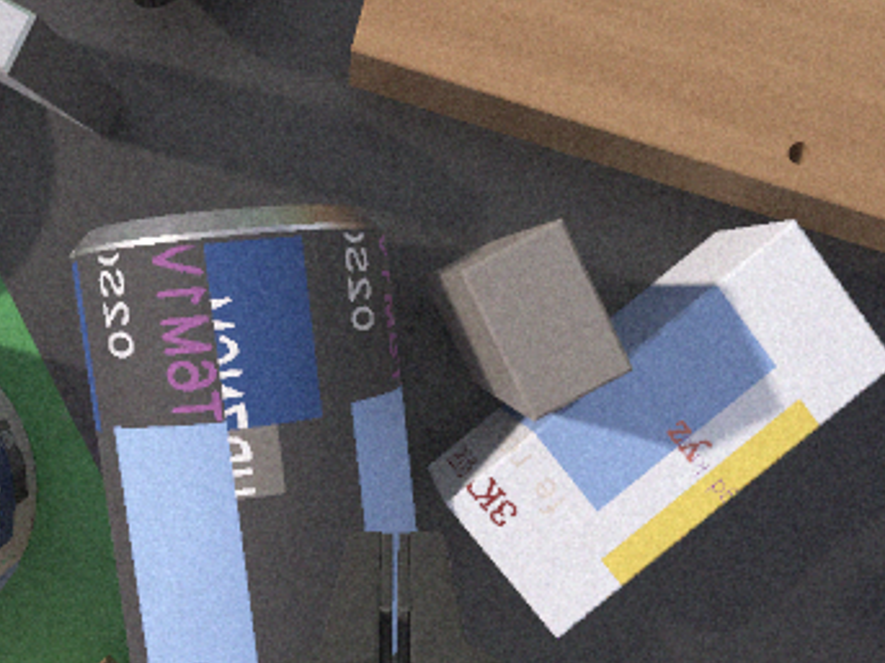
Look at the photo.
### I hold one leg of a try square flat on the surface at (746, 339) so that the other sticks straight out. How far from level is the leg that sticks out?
90°.

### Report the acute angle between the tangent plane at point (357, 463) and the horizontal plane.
41°.

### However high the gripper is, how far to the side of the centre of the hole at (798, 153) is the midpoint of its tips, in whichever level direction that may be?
12 cm.

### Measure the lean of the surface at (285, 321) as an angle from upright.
70°.

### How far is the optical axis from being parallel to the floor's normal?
7°.

